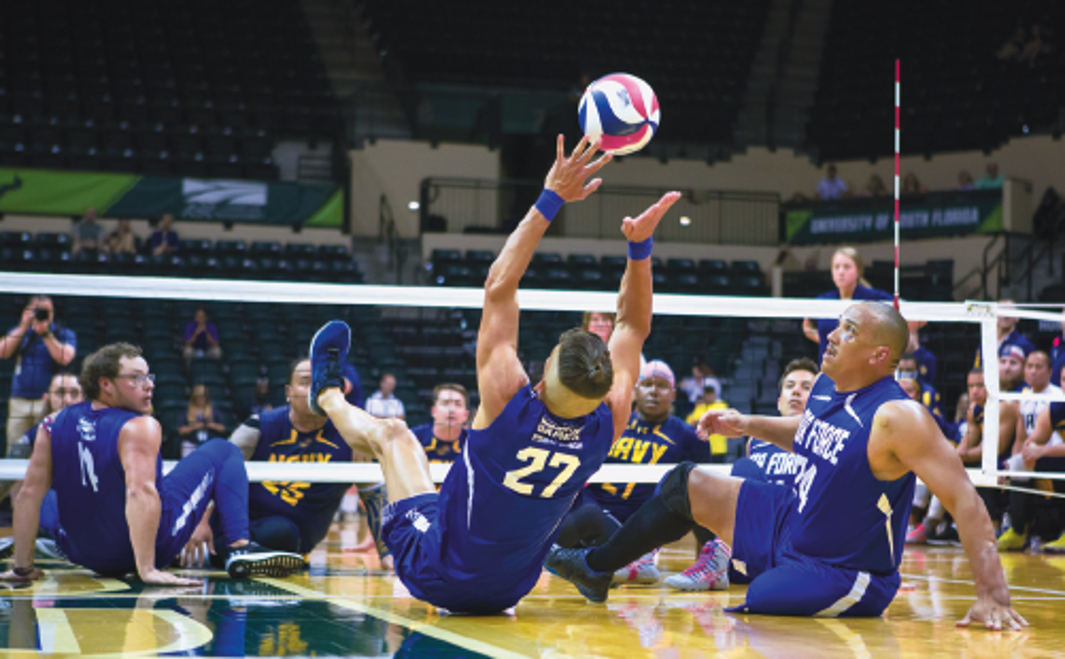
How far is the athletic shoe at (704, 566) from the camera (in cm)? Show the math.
Edges: (664, 580), (729, 580)
True size across the view ≈ 32.0 cm
Size in the image = 729 - 664 = 65 px
Focal length ≈ 1070 px
Distance = focal length × true size / size in the image = 1070 × 32.0 / 65 = 526.8 cm
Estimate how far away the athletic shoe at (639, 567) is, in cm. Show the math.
Edges: (612, 577), (660, 577)
True size across the view ≈ 24.0 cm
Size in the image = 660 - 612 = 48 px
Distance = focal length × true size / size in the image = 1070 × 24.0 / 48 = 535.0 cm
